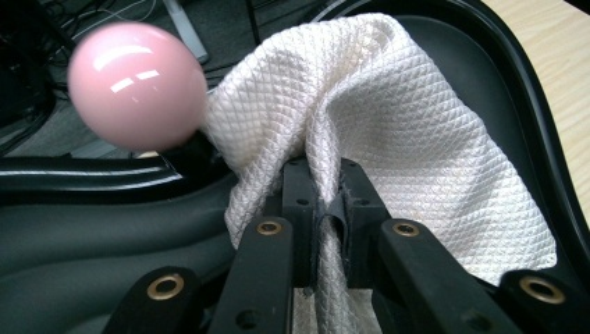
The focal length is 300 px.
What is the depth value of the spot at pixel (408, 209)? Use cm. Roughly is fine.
13 cm.

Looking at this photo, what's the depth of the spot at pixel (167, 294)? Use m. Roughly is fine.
0.06 m.

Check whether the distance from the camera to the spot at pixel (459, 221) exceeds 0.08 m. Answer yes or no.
Yes.

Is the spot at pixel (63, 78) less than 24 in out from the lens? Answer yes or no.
No.

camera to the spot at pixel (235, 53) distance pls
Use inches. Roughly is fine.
51 in.

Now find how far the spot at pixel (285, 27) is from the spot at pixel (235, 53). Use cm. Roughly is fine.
26 cm.

